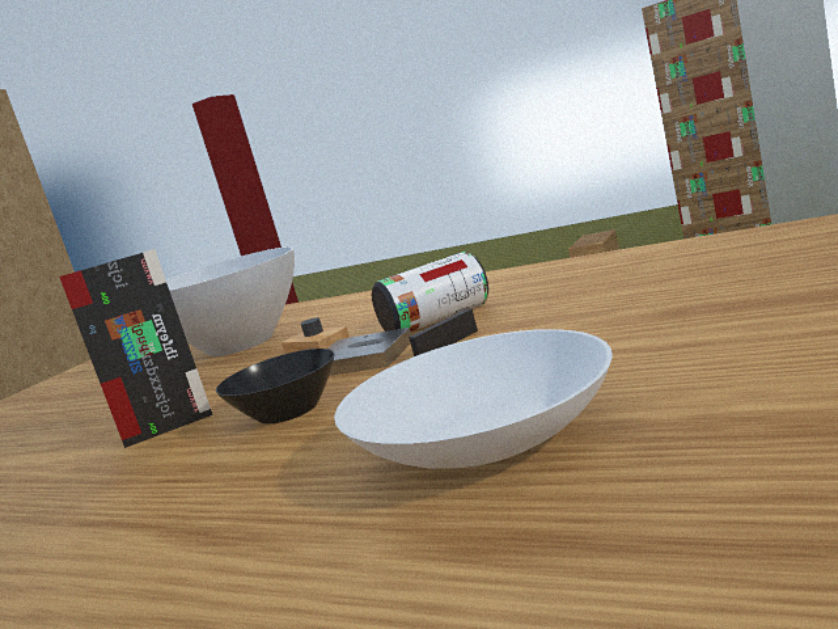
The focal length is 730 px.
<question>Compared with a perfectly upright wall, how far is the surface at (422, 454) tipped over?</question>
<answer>roughly 36°</answer>
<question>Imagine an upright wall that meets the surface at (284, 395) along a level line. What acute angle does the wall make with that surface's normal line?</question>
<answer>roughly 59°</answer>
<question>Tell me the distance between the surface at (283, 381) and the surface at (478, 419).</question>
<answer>roughly 25.3 cm</answer>
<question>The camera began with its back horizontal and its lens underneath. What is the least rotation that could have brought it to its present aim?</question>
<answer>roughly 77°</answer>
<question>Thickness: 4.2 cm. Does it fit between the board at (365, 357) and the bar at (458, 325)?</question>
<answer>no</answer>
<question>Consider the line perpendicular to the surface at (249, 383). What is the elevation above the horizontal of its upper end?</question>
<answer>roughly 33°</answer>
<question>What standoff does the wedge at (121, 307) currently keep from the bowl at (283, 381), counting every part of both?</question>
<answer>roughly 4.4 cm</answer>
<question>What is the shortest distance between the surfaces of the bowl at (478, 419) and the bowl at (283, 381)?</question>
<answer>roughly 8.6 cm</answer>
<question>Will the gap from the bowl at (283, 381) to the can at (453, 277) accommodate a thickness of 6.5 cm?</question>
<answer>yes</answer>
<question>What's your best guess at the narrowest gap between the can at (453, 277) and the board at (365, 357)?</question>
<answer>roughly 0.8 cm</answer>
